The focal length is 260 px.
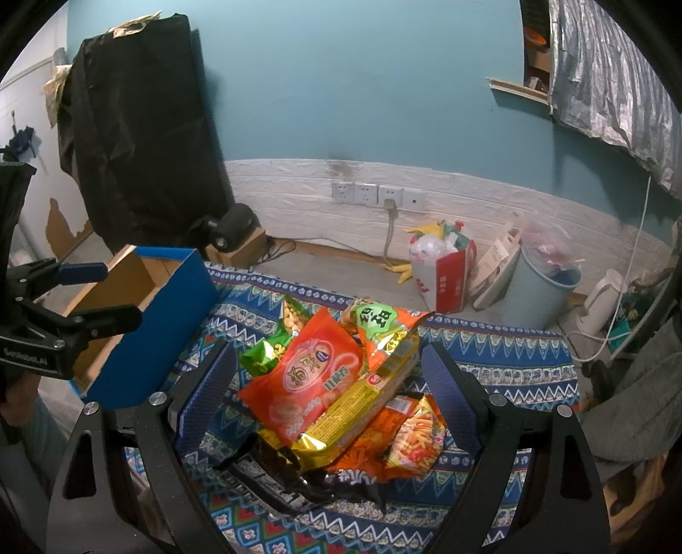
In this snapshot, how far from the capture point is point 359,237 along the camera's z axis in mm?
1030

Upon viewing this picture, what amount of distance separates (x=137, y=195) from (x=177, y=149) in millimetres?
232

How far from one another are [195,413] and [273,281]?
0.40 m

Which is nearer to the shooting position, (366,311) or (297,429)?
(297,429)

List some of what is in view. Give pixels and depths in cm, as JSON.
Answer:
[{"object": "black packet", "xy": [299, 477], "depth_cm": 20.1}]

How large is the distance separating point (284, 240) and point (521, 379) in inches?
42.51

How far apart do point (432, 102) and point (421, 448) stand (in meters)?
0.80

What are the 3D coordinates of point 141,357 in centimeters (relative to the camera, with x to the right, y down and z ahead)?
(-26.3, 11.5, 28.7)

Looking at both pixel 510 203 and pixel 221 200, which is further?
pixel 221 200

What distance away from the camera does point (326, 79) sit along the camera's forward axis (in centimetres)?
65.7

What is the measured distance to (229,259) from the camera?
1011mm

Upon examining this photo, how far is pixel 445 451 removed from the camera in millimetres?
252

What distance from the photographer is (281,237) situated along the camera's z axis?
1197 mm

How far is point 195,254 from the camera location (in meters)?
0.40

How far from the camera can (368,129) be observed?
0.73 m

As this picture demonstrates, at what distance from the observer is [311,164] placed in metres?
0.90

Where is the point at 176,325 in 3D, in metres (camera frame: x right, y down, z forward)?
(-0.241, 0.078, 0.359)

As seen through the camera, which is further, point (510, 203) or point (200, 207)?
point (200, 207)
